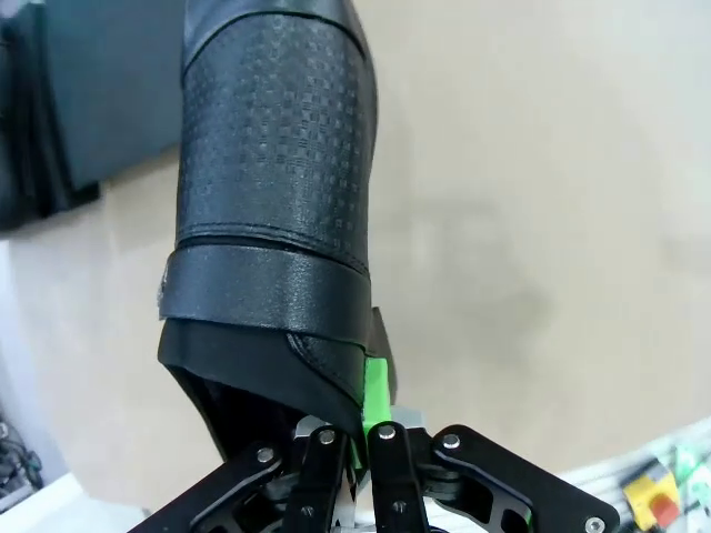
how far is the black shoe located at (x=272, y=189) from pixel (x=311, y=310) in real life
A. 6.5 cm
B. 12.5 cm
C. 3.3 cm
C
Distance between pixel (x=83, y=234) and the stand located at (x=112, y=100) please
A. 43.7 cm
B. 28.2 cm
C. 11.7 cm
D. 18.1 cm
D
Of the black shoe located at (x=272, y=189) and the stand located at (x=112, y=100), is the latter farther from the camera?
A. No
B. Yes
B
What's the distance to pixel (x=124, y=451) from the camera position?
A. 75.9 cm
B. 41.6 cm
B
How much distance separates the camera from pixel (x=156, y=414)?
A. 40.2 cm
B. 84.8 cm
A
